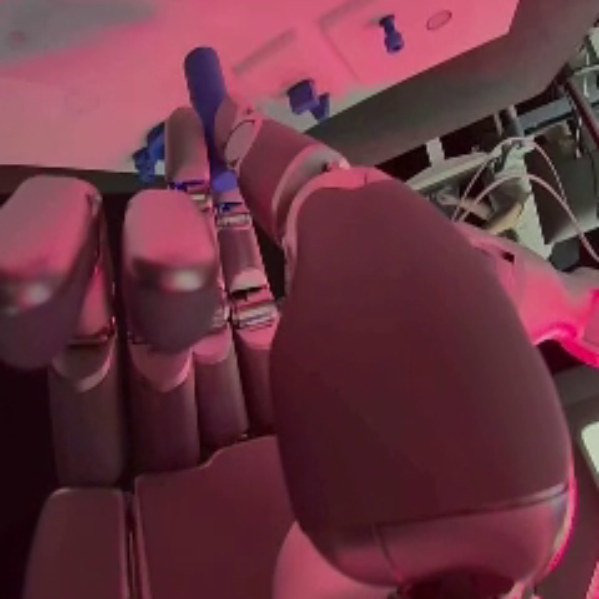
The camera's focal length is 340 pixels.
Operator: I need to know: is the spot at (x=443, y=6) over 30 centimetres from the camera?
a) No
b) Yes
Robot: a)
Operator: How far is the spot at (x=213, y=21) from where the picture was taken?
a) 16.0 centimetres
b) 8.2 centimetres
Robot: a)
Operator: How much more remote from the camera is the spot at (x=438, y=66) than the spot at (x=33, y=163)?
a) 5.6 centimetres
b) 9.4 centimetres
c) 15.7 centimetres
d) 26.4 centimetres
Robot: b)
